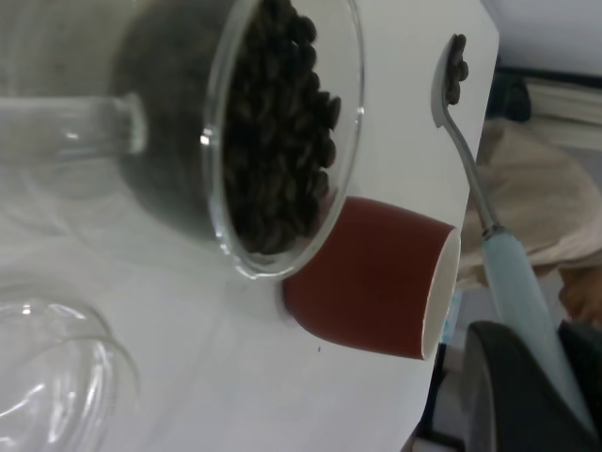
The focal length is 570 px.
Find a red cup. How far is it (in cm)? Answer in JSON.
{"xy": [374, 292], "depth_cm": 31.8}
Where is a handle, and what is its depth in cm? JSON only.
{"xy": [114, 122], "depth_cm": 12.3}
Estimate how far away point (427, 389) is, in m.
0.940
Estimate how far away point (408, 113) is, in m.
0.518
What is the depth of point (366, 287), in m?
0.320
